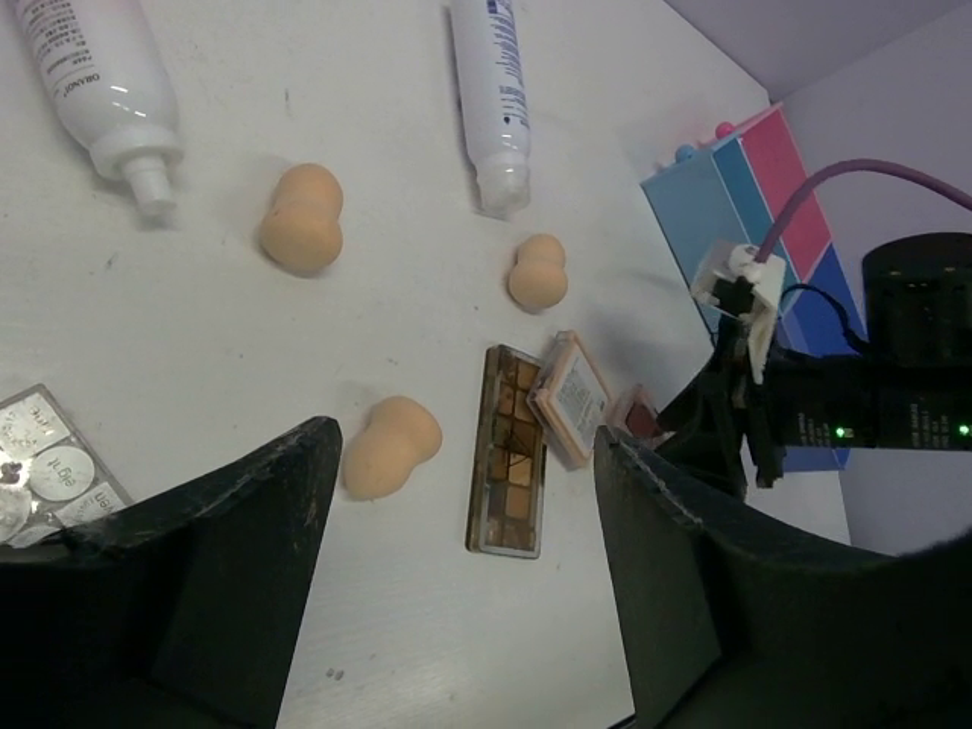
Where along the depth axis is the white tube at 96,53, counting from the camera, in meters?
0.223 meters
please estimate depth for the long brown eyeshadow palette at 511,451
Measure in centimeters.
37.7 centimeters
